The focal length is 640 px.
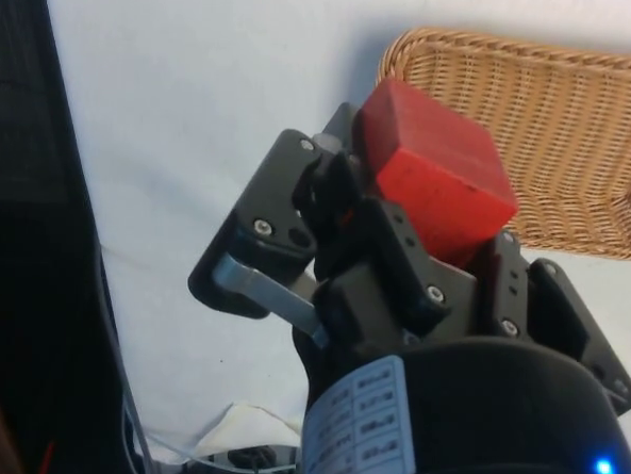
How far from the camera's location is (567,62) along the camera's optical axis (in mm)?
489

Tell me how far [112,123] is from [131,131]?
1.8 centimetres

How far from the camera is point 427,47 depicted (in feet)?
1.591

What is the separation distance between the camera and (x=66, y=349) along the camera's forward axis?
1304mm

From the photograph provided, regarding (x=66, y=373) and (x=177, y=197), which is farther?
(x=66, y=373)

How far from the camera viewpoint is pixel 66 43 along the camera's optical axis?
55.1cm

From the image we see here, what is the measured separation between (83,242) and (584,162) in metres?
1.259

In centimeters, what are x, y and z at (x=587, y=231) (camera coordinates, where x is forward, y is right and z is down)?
(61.5, 25.8, -0.5)

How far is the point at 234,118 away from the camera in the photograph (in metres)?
0.592

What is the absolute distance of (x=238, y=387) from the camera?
2.782ft

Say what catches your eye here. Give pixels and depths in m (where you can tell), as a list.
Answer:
- red cube (438,159)
- wicker basket (545,115): 0.570 m

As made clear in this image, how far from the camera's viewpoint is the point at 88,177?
636 mm

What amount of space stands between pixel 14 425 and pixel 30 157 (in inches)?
26.12

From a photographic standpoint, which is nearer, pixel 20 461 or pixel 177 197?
pixel 177 197

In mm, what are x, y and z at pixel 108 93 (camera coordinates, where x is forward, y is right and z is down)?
(579, -182, -126)

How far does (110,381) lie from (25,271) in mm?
421

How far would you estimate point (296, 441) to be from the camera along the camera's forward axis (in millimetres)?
902

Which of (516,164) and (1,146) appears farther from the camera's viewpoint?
(1,146)
